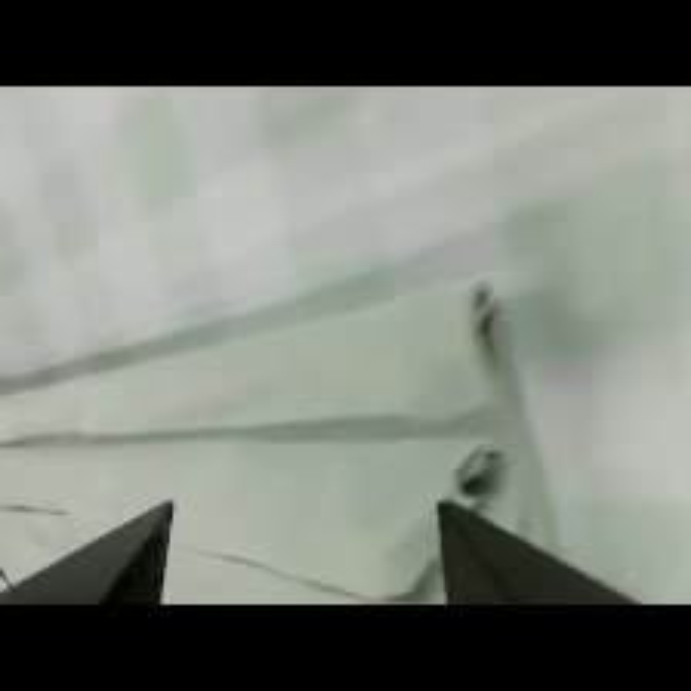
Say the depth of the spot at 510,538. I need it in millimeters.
166
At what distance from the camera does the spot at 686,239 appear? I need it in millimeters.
162
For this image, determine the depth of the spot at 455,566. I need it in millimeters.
182
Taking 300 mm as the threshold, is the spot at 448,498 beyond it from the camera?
No.
